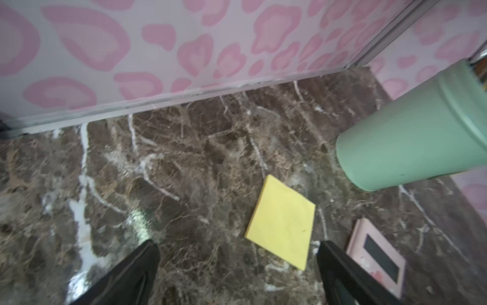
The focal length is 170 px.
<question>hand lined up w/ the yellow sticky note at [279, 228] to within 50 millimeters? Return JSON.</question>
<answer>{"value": false}</answer>
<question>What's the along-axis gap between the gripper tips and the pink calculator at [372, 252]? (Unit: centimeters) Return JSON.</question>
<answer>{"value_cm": 7.8}</answer>
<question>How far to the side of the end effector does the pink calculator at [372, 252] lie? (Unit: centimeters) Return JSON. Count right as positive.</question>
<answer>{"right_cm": 17.4}</answer>
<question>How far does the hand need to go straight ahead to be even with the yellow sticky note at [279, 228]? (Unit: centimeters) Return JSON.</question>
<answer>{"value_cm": 7.7}</answer>
